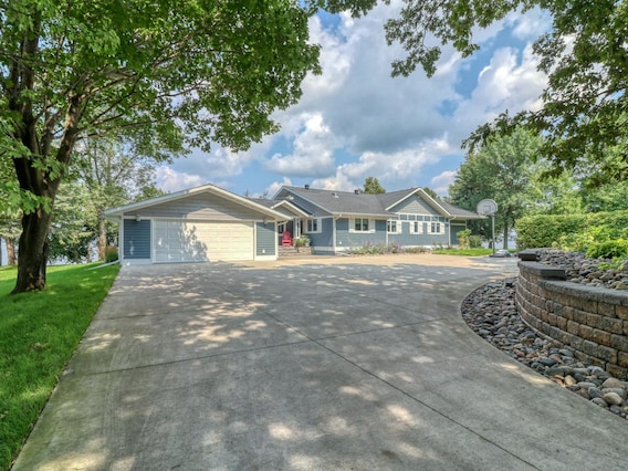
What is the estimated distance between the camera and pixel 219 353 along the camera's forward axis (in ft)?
12.4

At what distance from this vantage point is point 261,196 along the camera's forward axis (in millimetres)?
49971

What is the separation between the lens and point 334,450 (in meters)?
2.15

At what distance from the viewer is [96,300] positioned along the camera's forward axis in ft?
21.0

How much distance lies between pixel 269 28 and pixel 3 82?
4346 millimetres

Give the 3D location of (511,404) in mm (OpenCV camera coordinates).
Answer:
(1581, 1354, 2775)

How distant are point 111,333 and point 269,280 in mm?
5013

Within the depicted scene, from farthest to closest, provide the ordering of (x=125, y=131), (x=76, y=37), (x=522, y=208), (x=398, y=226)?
(x=522, y=208) > (x=398, y=226) > (x=125, y=131) > (x=76, y=37)

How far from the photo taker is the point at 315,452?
2125 millimetres

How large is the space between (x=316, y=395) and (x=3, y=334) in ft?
13.8

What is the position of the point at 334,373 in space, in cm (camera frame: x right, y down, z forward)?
(19, 132, 329)

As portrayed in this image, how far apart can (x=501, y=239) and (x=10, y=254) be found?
39422 mm

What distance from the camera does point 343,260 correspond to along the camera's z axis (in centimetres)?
1651

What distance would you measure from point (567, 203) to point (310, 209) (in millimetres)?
20259

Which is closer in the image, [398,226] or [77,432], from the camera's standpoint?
[77,432]

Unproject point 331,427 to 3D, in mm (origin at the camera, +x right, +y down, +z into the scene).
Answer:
(118, 1342, 2396)

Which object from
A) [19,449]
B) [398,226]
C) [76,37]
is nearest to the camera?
[19,449]

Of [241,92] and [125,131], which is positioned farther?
[125,131]

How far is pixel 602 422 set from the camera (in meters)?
2.54

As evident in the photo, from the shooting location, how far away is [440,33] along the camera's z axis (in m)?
7.29

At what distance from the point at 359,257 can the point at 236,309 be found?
14.3m

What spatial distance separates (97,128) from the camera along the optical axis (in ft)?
28.8

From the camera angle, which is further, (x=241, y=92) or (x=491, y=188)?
(x=491, y=188)
